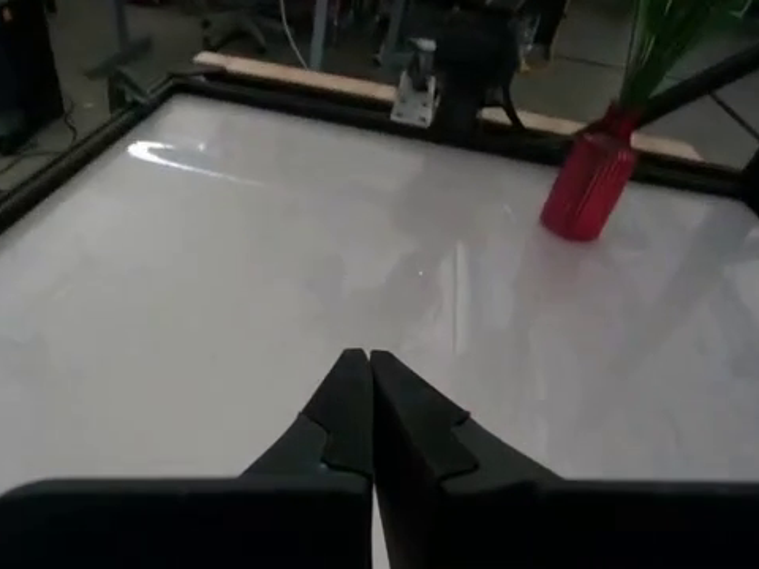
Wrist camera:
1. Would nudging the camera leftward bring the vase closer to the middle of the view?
No.
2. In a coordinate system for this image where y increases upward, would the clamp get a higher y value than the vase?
Yes.
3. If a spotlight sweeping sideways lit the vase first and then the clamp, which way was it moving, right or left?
Left.
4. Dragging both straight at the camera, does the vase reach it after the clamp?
No.
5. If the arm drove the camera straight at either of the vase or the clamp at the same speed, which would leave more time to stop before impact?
The clamp.
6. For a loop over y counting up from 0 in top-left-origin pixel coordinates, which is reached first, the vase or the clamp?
The clamp.
